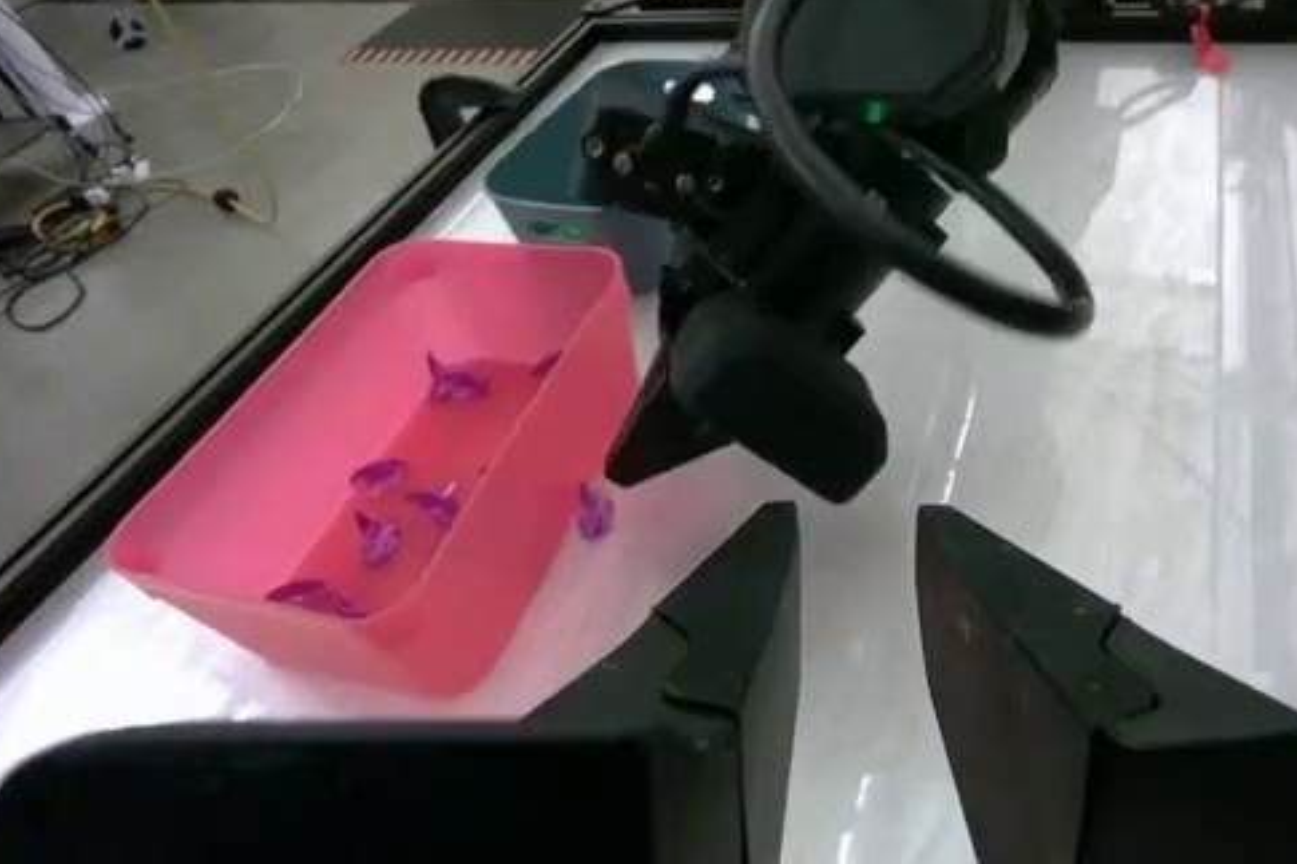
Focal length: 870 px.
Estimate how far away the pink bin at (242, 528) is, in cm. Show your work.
Physical size ≈ 13.6 cm
Edge pixels: (276, 365), (567, 528)
Apparent size = √((567 − 276)² + (528 − 365)²) = 334 px
Distance = focal length × physical size / apparent size = 870 × 13.6 / 334 = 35.4 cm
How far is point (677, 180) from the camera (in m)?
0.26
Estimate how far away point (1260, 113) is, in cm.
49.0
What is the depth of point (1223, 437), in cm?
33.5
